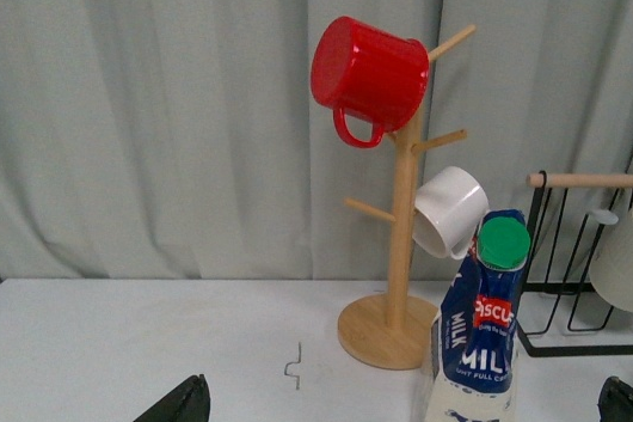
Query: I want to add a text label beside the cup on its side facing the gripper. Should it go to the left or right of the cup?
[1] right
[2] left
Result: 2
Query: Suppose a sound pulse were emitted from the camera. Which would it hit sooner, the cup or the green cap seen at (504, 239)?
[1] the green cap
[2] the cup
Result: 1
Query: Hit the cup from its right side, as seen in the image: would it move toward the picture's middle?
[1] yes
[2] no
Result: 1
